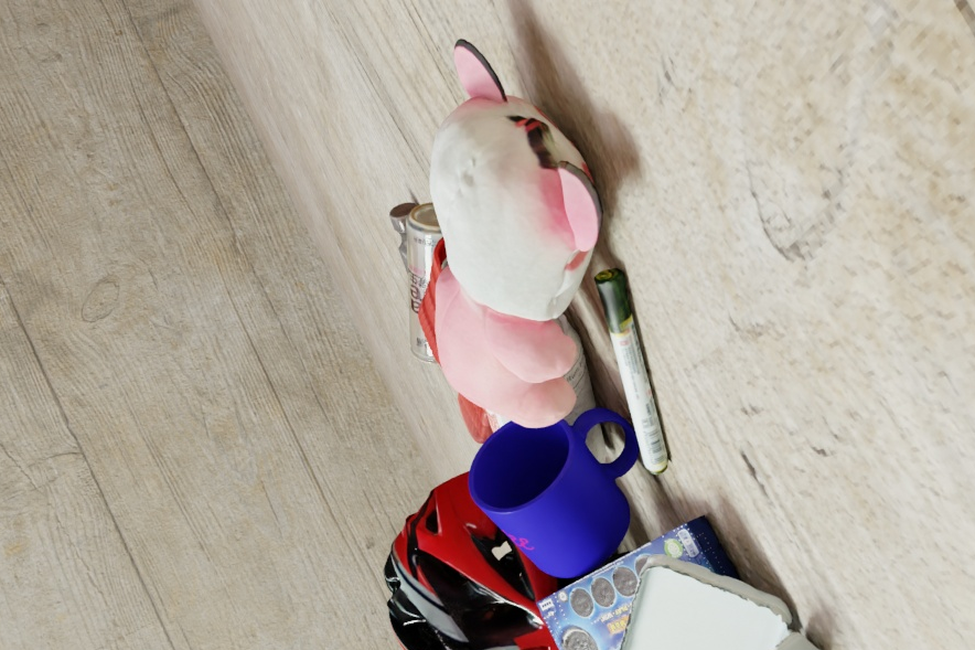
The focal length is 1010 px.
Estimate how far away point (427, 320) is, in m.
0.790
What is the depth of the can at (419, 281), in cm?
88.1
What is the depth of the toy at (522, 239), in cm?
57.1
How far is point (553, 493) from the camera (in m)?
0.642
